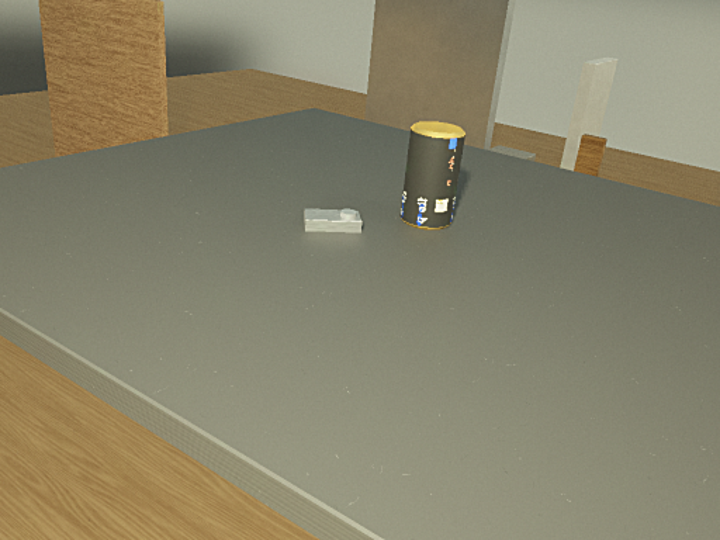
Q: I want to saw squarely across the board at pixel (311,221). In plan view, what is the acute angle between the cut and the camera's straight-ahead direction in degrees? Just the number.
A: 7
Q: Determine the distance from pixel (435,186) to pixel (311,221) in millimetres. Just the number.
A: 154
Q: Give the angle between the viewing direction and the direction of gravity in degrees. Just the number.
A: 65
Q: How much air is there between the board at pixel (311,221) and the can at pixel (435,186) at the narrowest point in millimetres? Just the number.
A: 57
